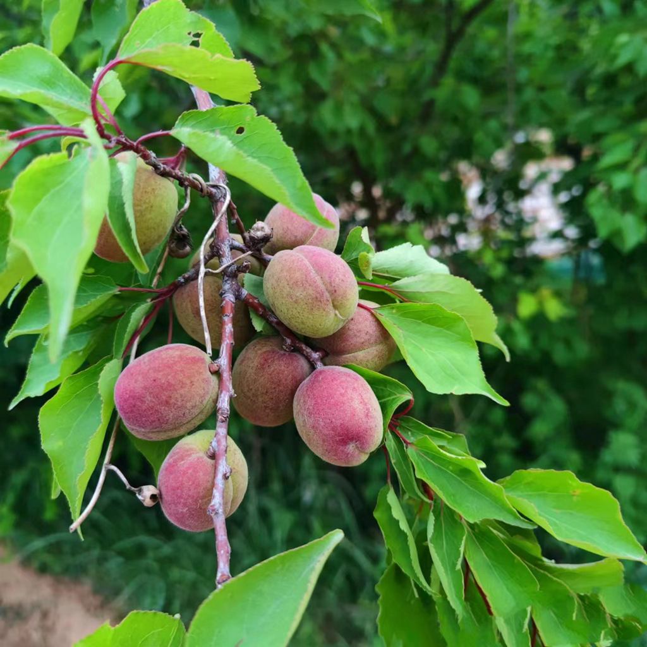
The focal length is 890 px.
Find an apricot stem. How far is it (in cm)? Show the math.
Location: (281, 328)
Opposite edges: (237, 289), (323, 366)
Apparent size = √((323 - 237)² + (366 - 289)²) = 115 px
Real size ≈ 5.0 cm
Distance from the camera = focal length · real size / apparent size = 890 · 5.0 / 115 = 38.7 cm
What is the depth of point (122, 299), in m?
0.406
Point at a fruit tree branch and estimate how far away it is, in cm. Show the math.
Location: (222, 362)
Opposite edges: (203, 91), (222, 580)
Apparent size = √((222 - 203)² + (580 - 91)²) = 489 px
Real size ≈ 18.9 cm
Distance from the camera = focal length · real size / apparent size = 890 · 18.9 / 489 = 34.4 cm
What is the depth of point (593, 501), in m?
0.379
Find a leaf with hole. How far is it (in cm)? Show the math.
Location: (250, 155)
Opposite edges: (189, 110), (332, 224)
Apparent size = √((332 - 189)² + (224 - 110)²) = 183 px
Real size ≈ 6.7 cm
Distance from the camera = focal length · real size / apparent size = 890 · 6.7 / 183 = 32.6 cm
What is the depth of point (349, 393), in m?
0.367
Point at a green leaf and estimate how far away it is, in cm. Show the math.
Location: (61, 224)
Opposite edges: (52, 358), (88, 127)
Apparent size = √((88 - 52)² + (358 - 127)²) = 234 px
Real size ≈ 7.5 cm
Distance from the camera = focal length · real size / apparent size = 890 · 7.5 / 234 = 28.5 cm
